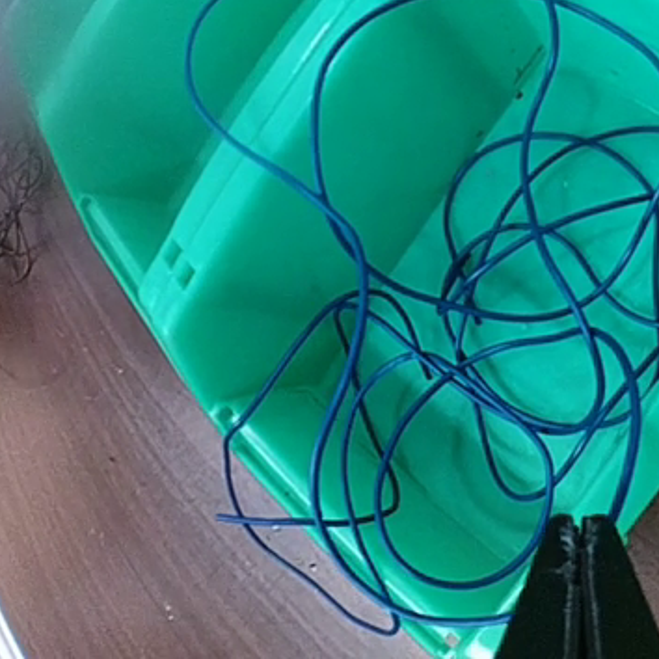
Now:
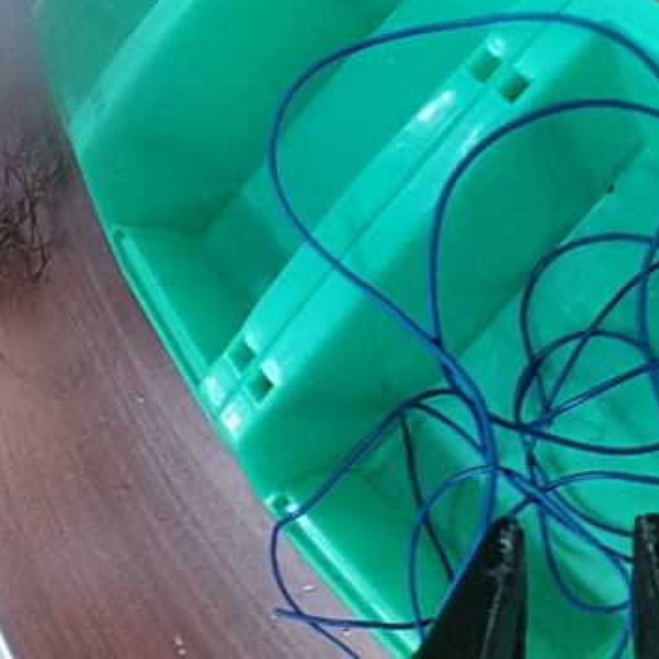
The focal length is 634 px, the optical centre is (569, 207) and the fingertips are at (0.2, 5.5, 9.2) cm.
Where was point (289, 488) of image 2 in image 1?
[233, 400]
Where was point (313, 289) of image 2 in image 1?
[228, 177]
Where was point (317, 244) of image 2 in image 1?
[231, 138]
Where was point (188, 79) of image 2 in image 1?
[135, 48]
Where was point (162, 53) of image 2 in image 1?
[109, 24]
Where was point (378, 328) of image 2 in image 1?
[299, 223]
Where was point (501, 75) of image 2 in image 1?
out of view
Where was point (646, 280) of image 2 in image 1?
[552, 168]
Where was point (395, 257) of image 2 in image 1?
[292, 134]
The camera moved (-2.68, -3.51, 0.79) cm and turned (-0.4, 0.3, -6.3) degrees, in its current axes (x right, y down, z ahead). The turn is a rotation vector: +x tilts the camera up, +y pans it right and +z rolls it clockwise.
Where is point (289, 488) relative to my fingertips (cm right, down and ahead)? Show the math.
Match in image 1: (233, 400)
Lens distortion: too large to triangulate
Depth ≈ 15.7 cm
Right of the camera ≈ -8.0 cm
Down from the camera ≈ 8.1 cm
Offset = (right, down, depth) − fingertips = (-8.0, 8.1, 15.7) − (0.2, 5.5, 9.2) = (-8.2, 2.6, 6.5) cm
If I closed now, would that point be between the fingertips? no
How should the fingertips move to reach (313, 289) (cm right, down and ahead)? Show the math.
Match in image 1: (228, 177)
Lens distortion: too large to triangulate
Depth ≈ 13.2 cm
Right of the camera ≈ -5.7 cm
Down from the camera ≈ 1.8 cm
Offset = (right, down, depth) − fingertips = (-5.7, 1.8, 13.2) − (0.2, 5.5, 9.2) = (-5.9, -3.7, 4.0) cm
If I closed now, would that point be between the fingertips? no
